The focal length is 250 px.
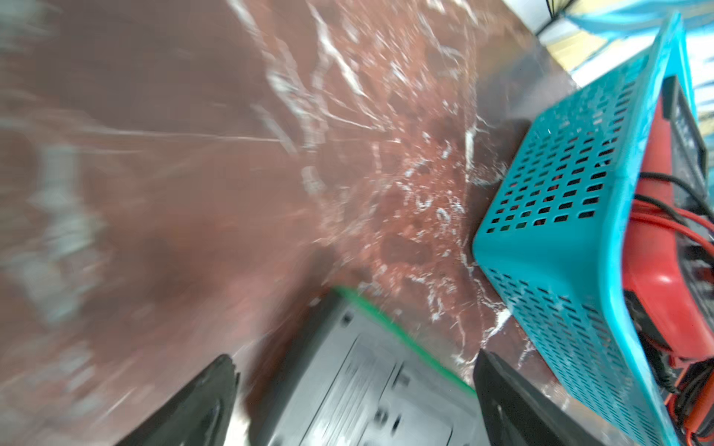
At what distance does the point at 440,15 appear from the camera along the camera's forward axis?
212 millimetres

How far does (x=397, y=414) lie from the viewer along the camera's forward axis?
14.2 cm

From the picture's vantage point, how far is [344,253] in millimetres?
164

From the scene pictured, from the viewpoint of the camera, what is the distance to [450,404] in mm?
166

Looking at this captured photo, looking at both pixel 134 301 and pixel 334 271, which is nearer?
pixel 134 301

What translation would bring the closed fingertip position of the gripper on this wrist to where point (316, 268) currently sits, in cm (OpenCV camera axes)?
(-2.4, -2.4, 5.8)

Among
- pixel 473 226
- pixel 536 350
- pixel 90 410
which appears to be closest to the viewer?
pixel 90 410

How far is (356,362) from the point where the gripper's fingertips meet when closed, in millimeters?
40

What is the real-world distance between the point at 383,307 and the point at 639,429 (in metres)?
0.270

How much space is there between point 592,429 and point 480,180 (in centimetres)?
43.9

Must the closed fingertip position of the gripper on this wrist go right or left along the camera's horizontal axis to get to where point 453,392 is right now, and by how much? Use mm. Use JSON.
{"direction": "right", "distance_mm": 66}

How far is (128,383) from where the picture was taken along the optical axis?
0.108 metres

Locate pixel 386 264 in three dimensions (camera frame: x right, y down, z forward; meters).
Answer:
(0.022, 0.029, 0.181)

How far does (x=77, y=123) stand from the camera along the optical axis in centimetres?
10.1

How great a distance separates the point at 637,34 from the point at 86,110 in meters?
0.547

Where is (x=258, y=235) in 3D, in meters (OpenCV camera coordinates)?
(-0.053, 0.007, 0.136)

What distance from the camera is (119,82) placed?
0.108 m

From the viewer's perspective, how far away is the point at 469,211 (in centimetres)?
23.0

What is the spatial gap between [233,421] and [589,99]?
1.140 ft

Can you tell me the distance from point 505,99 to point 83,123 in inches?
12.73

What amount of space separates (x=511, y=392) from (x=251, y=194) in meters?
0.134

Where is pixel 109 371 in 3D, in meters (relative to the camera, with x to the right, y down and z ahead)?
(-0.104, 0.059, 0.105)

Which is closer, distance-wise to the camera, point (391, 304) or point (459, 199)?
point (391, 304)

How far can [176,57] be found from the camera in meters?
0.118

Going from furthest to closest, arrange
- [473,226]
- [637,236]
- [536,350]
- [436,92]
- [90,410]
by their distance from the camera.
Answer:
[536,350] > [473,226] > [436,92] > [637,236] > [90,410]

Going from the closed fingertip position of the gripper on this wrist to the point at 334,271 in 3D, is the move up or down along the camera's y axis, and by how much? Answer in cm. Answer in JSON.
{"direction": "up", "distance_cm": 2.1}

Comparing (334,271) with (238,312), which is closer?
(238,312)
